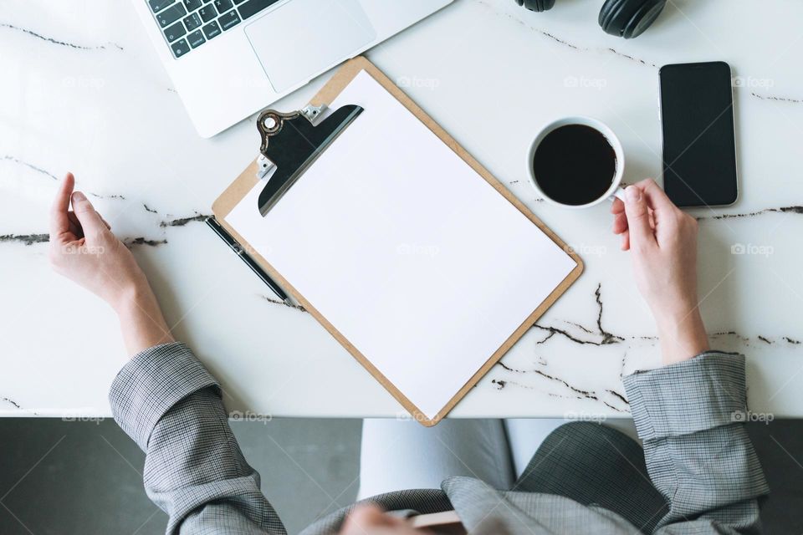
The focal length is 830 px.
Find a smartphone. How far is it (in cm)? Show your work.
Location: (698, 135)
Edge pixels: (695, 64), (702, 205)
Size in pixels = sqrt((702 - 695)^2 + (205 - 64)^2) = 141 px
Actual size: about 13.9 cm
Distance from the camera = focal length * actual size / size in pixels = 830 * 13.9 / 141 = 81.8 cm
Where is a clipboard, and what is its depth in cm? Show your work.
Location: (310, 308)
Edge pixels: (263, 114), (503, 353)
Size in pixels = sqrt((503 - 263)^2 + (353 - 114)^2) = 339 px
Actual size: about 34.7 cm
Distance from the camera = focal length * actual size / size in pixels = 830 * 34.7 / 339 = 85.0 cm
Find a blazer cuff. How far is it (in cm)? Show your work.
Location: (688, 395)
Edge pixels: (631, 410), (744, 381)
Size in pixels = sqrt((744 - 631)^2 + (410 - 381)^2) = 117 px
Actual size: about 11.3 cm
Distance from the camera = focal length * actual size / size in pixels = 830 * 11.3 / 117 = 80.2 cm
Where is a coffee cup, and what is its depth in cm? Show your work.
Location: (576, 163)
Edge pixels: (529, 153), (623, 172)
Size in pixels = sqrt((623 - 529)^2 + (172 - 153)^2) = 96 px
Actual size: about 9.3 cm
Distance from the camera = focal length * actual size / size in pixels = 830 * 9.3 / 96 = 80.4 cm
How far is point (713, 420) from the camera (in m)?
0.789
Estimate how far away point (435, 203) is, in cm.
83.6
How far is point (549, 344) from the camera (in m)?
0.823
